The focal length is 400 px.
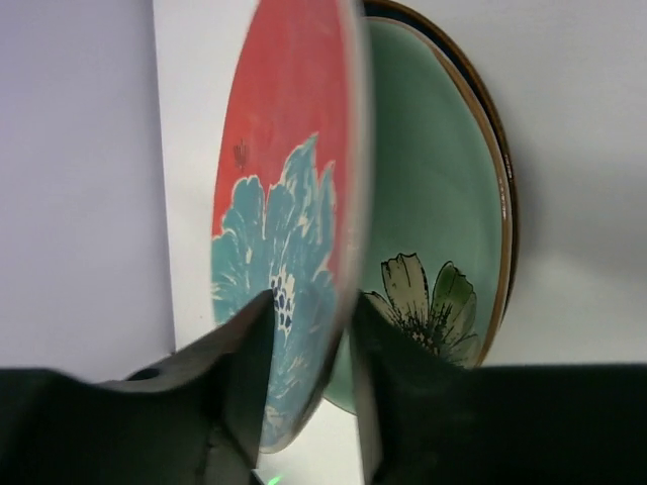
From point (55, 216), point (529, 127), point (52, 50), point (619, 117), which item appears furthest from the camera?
point (55, 216)

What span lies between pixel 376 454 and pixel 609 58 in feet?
0.49

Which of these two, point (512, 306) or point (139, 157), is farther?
point (139, 157)

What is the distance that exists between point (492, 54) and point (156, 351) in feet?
2.10

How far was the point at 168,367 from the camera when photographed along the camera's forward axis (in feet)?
0.26

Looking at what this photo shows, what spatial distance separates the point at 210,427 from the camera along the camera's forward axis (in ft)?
0.23

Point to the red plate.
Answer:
(293, 192)

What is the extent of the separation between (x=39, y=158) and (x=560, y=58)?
0.53 m

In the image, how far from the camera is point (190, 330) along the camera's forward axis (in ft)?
1.90

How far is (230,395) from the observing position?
0.08 metres

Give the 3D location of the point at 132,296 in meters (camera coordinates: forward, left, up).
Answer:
(0.592, 0.287, -0.076)

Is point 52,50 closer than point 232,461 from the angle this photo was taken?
No

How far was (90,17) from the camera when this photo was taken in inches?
17.82

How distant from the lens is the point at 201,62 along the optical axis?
404 mm

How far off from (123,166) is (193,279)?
0.18m

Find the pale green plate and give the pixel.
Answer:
(435, 211)

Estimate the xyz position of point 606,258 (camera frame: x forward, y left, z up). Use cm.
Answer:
(14.6, -10.4, -0.5)

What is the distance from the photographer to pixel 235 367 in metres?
0.09

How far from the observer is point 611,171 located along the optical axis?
5.56 inches
